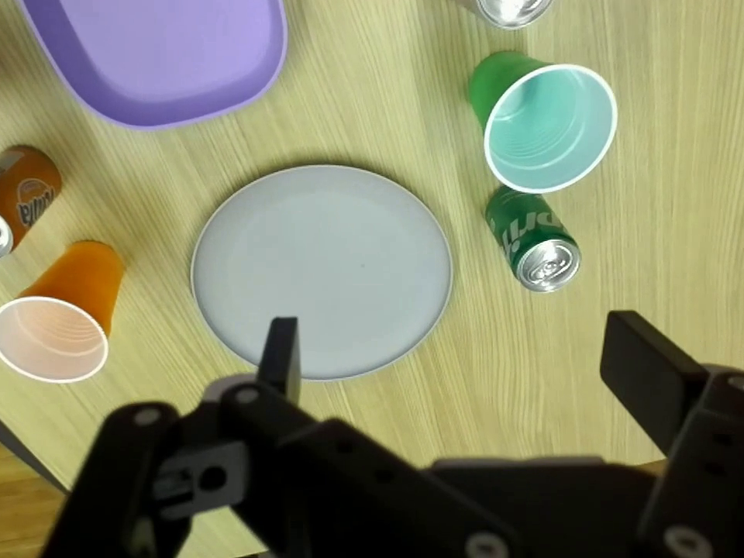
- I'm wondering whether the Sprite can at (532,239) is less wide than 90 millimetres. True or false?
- True
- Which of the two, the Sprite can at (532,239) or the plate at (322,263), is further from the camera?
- The plate
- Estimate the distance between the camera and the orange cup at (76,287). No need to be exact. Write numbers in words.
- Four hundred seventy-two millimetres
